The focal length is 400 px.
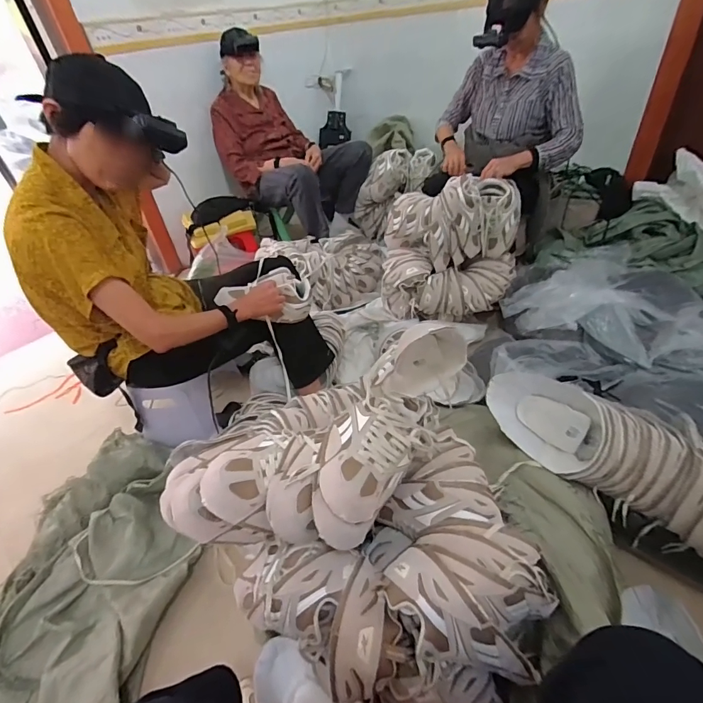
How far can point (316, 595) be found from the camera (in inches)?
21.79

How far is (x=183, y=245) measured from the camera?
1.852 metres

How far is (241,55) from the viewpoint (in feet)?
5.205

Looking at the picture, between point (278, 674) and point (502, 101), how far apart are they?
1.613 metres

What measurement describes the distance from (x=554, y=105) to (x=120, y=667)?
1.755 m

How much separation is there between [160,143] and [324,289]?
2.664ft

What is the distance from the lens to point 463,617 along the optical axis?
0.480 m

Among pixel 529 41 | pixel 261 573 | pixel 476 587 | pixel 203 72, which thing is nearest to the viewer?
pixel 476 587

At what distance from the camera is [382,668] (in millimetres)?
491

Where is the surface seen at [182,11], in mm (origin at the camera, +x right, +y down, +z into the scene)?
(-672, -1350, 1568)

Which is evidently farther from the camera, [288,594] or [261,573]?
[261,573]

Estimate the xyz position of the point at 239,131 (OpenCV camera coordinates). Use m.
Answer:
(-0.490, -0.967, 1.735)

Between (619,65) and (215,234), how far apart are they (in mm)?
1650

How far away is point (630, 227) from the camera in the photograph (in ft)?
4.548

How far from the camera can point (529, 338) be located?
1215 mm

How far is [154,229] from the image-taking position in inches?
69.06

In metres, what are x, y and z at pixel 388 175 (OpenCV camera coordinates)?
(0.161, -0.757, 1.696)

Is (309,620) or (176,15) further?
(176,15)

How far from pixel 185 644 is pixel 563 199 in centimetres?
178.0

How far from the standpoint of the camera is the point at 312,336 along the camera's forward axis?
3.629ft

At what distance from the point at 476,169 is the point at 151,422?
1.348 metres

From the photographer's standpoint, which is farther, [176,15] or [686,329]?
[176,15]

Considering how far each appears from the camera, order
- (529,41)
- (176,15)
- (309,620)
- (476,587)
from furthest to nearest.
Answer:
1. (176,15)
2. (529,41)
3. (309,620)
4. (476,587)
